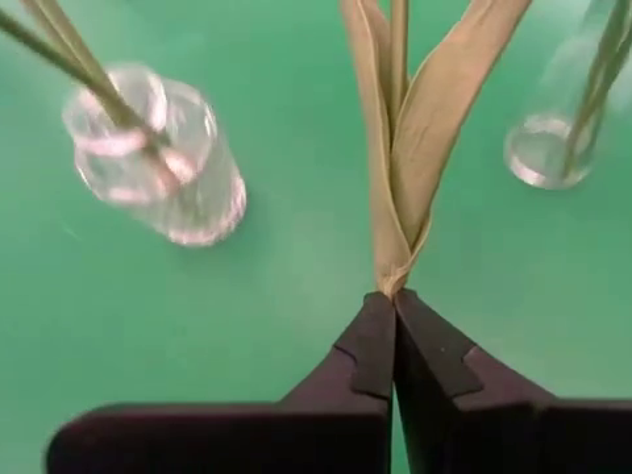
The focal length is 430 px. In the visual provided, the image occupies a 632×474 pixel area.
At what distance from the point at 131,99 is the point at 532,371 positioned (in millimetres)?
242

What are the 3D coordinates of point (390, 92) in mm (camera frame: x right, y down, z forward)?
(20, -39, 113)

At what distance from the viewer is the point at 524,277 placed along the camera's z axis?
0.24 m

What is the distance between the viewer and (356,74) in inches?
12.01

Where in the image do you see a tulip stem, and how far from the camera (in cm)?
[394, 157], 11.1 cm

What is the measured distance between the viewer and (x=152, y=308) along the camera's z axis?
270mm

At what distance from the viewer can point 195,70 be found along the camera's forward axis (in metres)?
0.33

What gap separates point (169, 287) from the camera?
27.2 centimetres

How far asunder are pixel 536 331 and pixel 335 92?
204mm

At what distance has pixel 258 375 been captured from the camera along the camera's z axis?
245 millimetres

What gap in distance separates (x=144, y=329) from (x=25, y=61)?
25.2 cm

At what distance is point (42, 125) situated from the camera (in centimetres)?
33.3

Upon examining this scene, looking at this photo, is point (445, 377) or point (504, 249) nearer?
point (445, 377)

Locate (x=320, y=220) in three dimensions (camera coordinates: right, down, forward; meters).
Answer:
(0.003, -0.010, 0.271)

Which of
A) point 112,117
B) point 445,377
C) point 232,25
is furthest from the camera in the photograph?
point 232,25

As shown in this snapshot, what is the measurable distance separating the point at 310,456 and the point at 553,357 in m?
0.23

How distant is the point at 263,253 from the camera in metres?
0.27

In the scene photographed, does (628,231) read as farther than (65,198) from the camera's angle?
No
